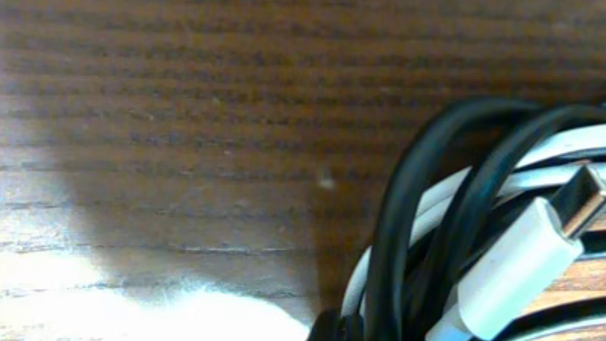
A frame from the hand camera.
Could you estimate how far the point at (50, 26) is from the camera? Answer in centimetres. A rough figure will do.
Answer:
7 centimeters
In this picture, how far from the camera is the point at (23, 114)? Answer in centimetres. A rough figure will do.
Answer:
8 centimeters
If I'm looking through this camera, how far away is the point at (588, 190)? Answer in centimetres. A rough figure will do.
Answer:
7 centimeters
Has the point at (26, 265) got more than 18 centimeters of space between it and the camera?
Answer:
no
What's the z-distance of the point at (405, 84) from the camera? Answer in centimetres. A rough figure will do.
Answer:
8 centimeters
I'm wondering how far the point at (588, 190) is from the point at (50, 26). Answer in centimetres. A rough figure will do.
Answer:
8 centimeters
